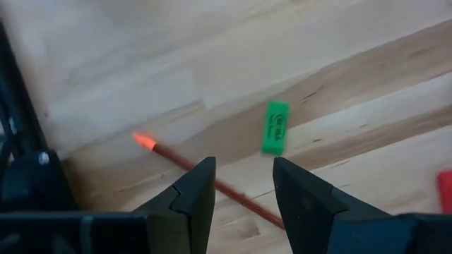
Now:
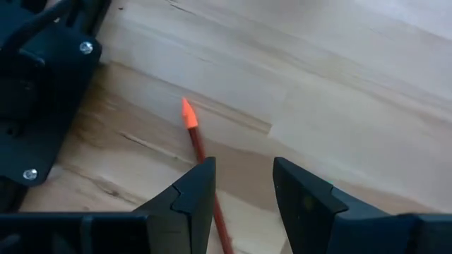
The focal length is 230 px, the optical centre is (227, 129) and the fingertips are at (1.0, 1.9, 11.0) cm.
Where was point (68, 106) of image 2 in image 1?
[66, 204]
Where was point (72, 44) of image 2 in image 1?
[34, 163]
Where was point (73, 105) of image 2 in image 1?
[69, 200]
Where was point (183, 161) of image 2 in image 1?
[168, 173]
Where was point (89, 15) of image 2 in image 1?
[29, 136]
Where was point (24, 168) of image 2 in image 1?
out of view
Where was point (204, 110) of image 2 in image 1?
[153, 129]
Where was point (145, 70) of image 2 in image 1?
[96, 138]
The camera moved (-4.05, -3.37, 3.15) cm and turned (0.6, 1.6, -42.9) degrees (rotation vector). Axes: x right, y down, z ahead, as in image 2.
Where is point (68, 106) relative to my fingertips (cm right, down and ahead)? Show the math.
Match in image 1: (66, 204)
Lens distortion: small
Corrected for the turn = (66, 204) rotated by (-0.6, -1.6, 42.9) degrees = (47, 73)
Shift in y = 73 - 106 = -33 px
Pixels from centre = 73 - 129 = -56 px
Depth = (focal length × move down - pixels from centre × move ahead) / shift = (230 × (-3.37) - (-56) × 3.15) / (-33) = (-775.1 - (-176.4)) / (-33) = -598.7 / (-33) = 18.1 cm
Right of the camera ≈ -12.7 cm
Down from the camera ≈ -1.8 cm
Offset = (right, down, depth) - fingertips = (-12.7, -1.8, 18.1) - (1.0, 1.9, 11.0) = (-13.7, -3.7, 7.1) cm
Between the fingers? no
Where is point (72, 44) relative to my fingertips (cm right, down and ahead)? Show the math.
Match in image 1: (34, 163)
Lens distortion: small
Corrected for the turn = (34, 163) rotated by (-0.6, -1.6, 42.9) degrees = (52, 20)
Shift in y = 20 - 44 = -24 px
Pixels from centre = 20 - 129 = -109 px
Depth = (focal length × move down - pixels from centre × move ahead) / shift = (230 × (-3.37) - (-109) × 3.15) / (-24) = (-775.1 - (-343.35)) / (-24) = -431.75 / (-24) = 18.0 cm
Right of the camera ≈ -12.3 cm
Down from the camera ≈ -6.8 cm
Offset = (right, down, depth) - fingertips = (-12.3, -6.8, 18.0) - (1.0, 1.9, 11.0) = (-13.3, -8.7, 7.0) cm
Between the fingers? no
